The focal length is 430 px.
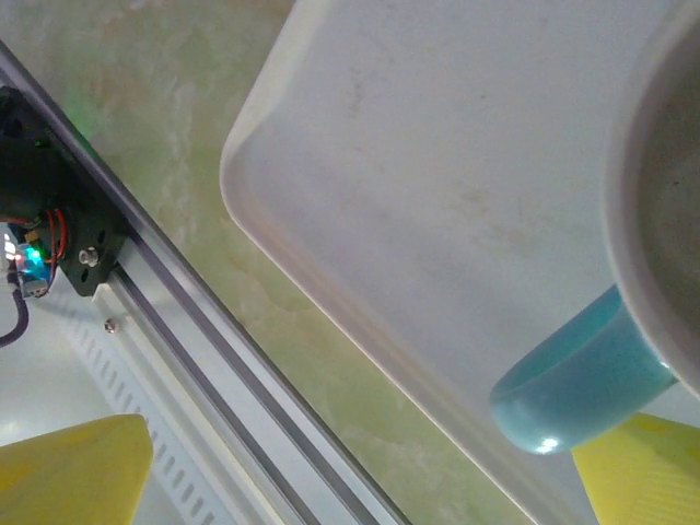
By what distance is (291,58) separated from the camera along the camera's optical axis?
20.8cm

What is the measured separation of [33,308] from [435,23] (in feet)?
1.261

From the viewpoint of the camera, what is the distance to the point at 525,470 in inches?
6.40

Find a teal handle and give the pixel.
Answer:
[574, 398]

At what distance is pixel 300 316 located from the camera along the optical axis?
0.723 feet

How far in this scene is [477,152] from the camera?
0.559 feet

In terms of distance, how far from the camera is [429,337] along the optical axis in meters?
0.183

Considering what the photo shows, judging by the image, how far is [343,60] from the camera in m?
0.198

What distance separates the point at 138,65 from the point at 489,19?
0.229 meters

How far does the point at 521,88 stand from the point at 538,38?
1.8 centimetres

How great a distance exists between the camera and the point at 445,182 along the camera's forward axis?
177mm

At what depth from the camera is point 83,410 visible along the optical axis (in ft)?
1.075

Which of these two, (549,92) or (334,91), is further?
(334,91)

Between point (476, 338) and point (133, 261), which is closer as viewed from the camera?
point (476, 338)

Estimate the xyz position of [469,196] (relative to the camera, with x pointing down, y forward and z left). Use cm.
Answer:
(-2.7, 17.3, -4.7)

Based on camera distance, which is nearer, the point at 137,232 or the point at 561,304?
the point at 561,304

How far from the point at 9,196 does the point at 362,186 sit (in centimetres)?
25.2

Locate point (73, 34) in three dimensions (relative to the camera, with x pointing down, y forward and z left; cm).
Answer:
(-17.1, 31.5, 20.9)
